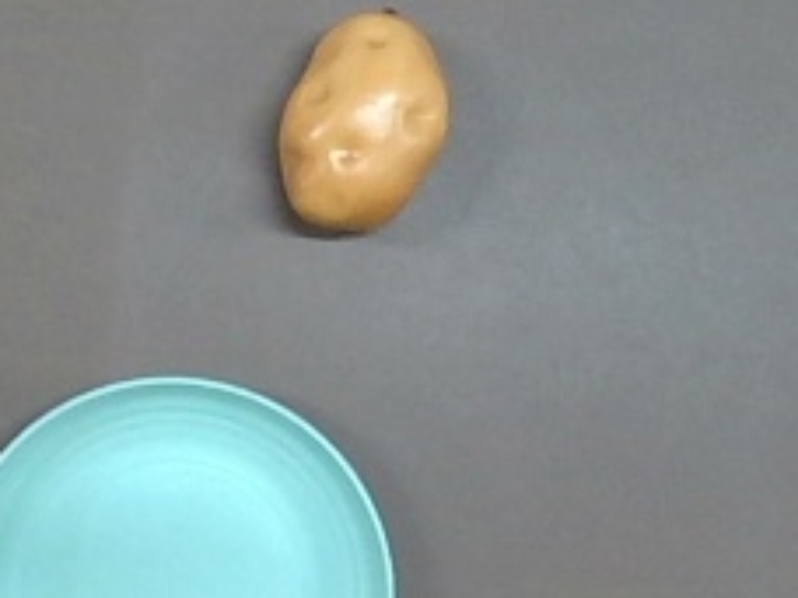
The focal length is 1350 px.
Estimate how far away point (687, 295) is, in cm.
60.8
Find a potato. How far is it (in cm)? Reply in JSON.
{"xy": [358, 124], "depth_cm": 54.8}
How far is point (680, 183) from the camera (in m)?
0.603
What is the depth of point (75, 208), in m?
0.603
